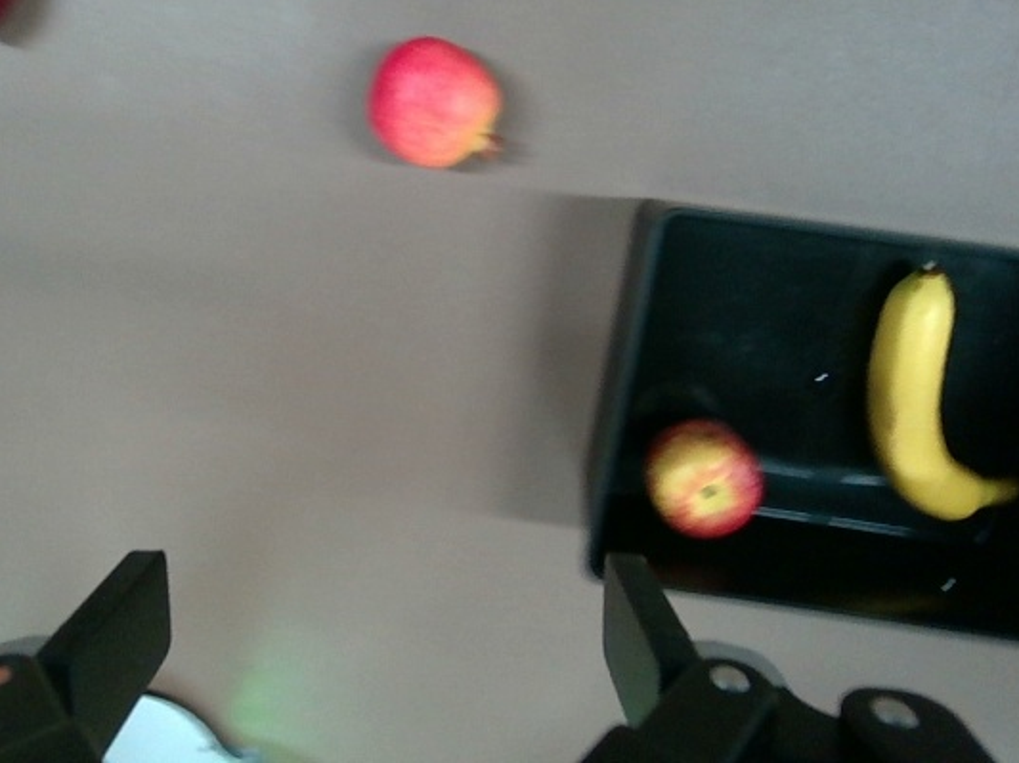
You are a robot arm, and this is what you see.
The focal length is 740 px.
the apple at (704,475) grasp width: 7.3 centimetres
viewer distance to the apple at (704,475): 48.0 centimetres
